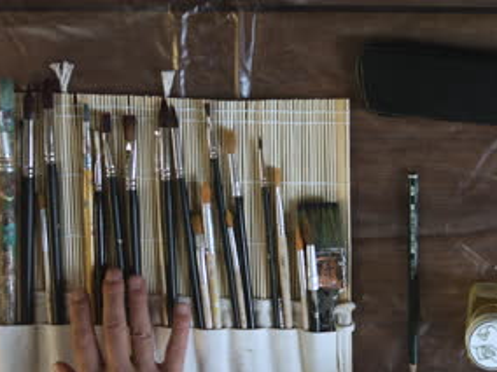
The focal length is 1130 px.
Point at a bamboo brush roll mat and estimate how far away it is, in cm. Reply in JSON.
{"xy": [249, 121], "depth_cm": 97.1}
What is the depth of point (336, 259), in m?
0.96
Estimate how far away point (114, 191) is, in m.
0.97
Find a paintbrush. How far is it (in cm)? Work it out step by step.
Location: (53, 201)
Edge pixels: (48, 79), (60, 323)
Size in the image = √((60 - 48)² + (323 - 79)²) = 244 px
Physical size ≈ 20.9 cm
Distance from the camera = focal length × physical size / size in the image = 1130 × 20.9 / 244 = 96.8 cm
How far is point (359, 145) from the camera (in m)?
0.98
